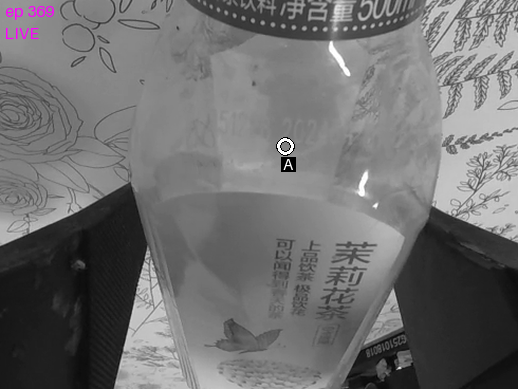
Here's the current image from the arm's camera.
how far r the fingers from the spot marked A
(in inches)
3.5 inches.

